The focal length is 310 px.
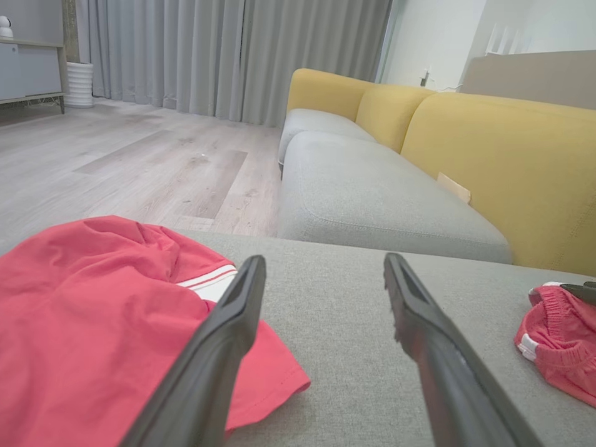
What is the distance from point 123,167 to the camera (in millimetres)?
1656

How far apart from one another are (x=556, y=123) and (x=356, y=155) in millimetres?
610

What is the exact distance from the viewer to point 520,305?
1.218 ft

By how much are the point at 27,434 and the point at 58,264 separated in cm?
15.4

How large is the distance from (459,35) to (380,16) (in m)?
1.79

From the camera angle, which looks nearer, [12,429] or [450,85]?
[12,429]

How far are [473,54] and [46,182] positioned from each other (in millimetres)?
2197

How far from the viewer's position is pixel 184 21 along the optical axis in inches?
124.74

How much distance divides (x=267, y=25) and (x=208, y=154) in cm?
191.1

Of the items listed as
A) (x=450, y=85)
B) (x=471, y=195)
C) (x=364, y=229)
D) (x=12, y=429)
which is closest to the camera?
(x=12, y=429)

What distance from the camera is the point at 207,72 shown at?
11.039 ft

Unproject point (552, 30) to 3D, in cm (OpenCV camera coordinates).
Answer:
(124.5, -95.5, 138.5)

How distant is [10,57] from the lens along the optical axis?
1901 millimetres

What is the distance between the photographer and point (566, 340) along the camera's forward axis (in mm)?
284

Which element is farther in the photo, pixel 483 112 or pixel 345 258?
pixel 483 112

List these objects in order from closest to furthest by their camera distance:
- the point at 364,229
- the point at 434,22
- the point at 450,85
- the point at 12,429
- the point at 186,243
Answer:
1. the point at 12,429
2. the point at 186,243
3. the point at 364,229
4. the point at 450,85
5. the point at 434,22

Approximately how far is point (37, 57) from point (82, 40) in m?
1.33

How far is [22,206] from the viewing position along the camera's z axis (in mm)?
1149

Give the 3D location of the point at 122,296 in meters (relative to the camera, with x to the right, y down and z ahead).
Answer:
(-0.131, 0.055, 0.235)

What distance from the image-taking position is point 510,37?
1576mm

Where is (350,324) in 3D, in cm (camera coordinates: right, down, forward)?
(5.3, 10.1, 29.9)

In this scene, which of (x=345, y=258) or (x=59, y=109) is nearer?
(x=345, y=258)

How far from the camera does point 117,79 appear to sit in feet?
11.06
